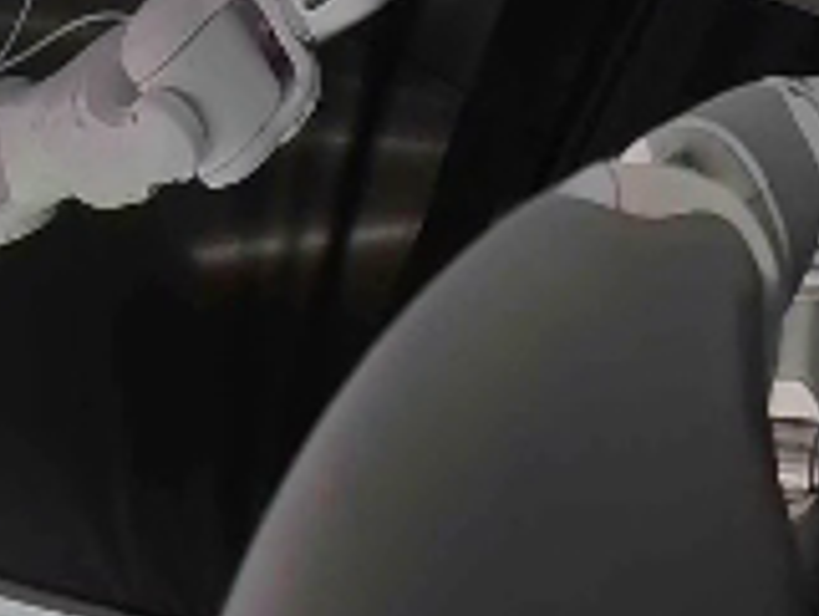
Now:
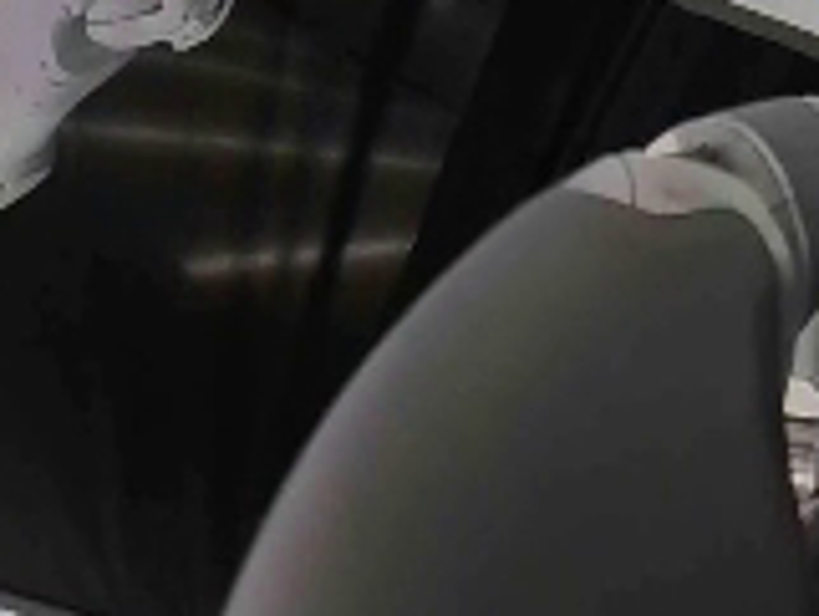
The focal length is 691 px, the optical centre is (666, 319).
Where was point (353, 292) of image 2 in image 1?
[361, 275]
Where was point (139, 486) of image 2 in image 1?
[148, 475]
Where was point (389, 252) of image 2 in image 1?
[395, 236]
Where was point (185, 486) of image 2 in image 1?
[194, 474]
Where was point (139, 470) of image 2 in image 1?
[148, 460]
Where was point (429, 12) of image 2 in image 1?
out of view
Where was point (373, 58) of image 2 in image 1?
[378, 37]
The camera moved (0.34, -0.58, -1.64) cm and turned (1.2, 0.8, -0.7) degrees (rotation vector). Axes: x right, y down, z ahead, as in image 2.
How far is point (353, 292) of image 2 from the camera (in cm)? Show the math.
In image 1: (361, 275)
Lens distortion: too large to triangulate
Estimated depth: about 119.8 cm
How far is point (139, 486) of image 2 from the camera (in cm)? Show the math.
In image 1: (148, 475)
Lens distortion: too large to triangulate
Estimated depth: about 112.4 cm
